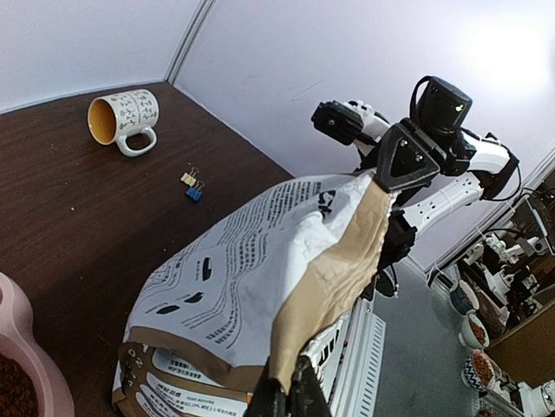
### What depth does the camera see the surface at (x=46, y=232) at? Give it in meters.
0.294

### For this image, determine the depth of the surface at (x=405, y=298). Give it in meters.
0.660

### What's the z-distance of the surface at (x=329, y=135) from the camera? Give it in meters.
0.320

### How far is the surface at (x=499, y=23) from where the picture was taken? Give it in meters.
0.475

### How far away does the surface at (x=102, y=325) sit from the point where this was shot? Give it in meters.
0.271

